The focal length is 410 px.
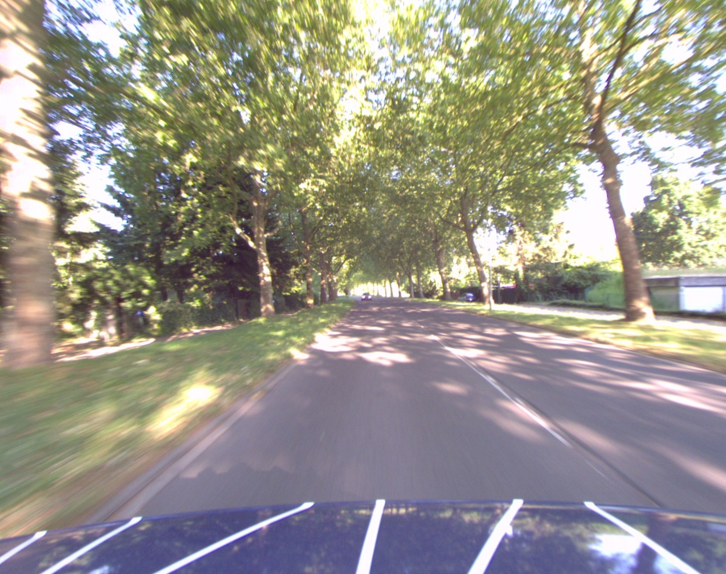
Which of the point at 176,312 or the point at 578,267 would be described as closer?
the point at 176,312

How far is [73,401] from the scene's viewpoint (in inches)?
228

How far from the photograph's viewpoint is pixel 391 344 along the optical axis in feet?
39.8

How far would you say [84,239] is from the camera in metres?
17.8

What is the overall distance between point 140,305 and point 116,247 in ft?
27.1

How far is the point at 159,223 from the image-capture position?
24549mm

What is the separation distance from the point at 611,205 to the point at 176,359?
43.7ft

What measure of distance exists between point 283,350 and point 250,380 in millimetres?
3472

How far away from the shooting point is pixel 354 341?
13.4 metres

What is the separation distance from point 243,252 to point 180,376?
73.4 feet

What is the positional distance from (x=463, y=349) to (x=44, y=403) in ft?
27.9

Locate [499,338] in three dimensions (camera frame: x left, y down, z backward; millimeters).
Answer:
(-4332, 1620, -12515)

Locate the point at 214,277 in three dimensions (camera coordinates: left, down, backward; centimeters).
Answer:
(1047, -62, -2951)

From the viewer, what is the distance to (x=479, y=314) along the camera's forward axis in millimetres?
22092

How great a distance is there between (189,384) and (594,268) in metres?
40.1

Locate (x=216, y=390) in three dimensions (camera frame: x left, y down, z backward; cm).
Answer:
(234, 167, -660)

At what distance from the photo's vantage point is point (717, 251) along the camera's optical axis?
142 feet

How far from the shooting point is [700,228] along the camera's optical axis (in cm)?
4289

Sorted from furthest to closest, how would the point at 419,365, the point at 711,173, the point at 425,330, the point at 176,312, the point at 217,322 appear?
the point at 217,322, the point at 176,312, the point at 425,330, the point at 711,173, the point at 419,365

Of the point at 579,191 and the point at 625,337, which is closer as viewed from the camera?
the point at 625,337

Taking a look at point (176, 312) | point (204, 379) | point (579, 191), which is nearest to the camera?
point (204, 379)

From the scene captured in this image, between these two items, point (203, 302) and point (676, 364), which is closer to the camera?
point (676, 364)

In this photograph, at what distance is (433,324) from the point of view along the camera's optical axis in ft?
58.4
